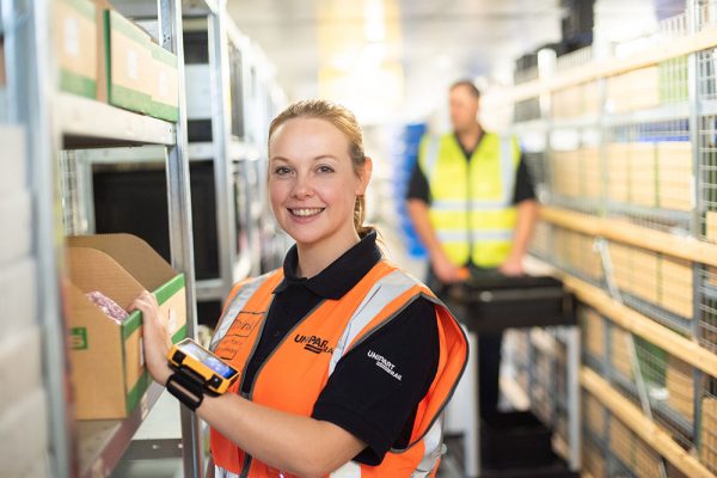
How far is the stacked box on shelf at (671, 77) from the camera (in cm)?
299.2
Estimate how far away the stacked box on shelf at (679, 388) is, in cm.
301.4
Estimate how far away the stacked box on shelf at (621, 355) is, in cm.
377.5
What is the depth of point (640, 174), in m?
3.422
